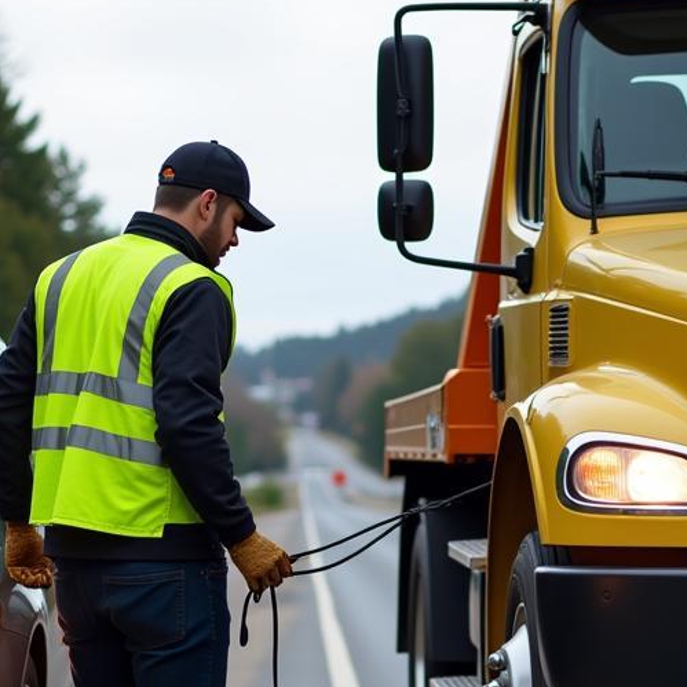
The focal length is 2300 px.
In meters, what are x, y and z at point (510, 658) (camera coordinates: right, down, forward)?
(0.48, 0.91, 6.63)

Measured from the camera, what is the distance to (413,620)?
10.1 meters

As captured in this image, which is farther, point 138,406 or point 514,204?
point 514,204

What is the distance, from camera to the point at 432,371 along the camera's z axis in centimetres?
1278

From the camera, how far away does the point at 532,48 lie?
782 cm

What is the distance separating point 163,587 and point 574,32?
8.53ft

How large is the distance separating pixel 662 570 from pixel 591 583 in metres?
0.19

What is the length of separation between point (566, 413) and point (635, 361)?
12.4 inches

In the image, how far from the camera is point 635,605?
18.9 ft

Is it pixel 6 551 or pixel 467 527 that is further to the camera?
pixel 467 527

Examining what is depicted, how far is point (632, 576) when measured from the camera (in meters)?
5.76

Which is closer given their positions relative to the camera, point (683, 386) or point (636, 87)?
point (683, 386)

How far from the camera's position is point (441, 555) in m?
9.33

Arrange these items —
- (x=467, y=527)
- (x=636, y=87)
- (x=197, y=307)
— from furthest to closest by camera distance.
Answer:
(x=467, y=527) → (x=636, y=87) → (x=197, y=307)

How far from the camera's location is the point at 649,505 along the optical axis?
229 inches

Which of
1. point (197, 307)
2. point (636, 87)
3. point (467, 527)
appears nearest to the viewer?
point (197, 307)

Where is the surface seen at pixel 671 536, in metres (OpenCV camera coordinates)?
(0.82, 0.48, 5.76)

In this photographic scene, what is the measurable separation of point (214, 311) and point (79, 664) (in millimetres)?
1003

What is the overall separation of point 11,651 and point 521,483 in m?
1.58

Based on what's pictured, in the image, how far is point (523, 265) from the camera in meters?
7.39

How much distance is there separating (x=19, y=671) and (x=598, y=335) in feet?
6.27

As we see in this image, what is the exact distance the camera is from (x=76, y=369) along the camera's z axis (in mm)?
5903

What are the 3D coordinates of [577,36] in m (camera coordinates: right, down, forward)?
(0.75, -0.98, 7.43)
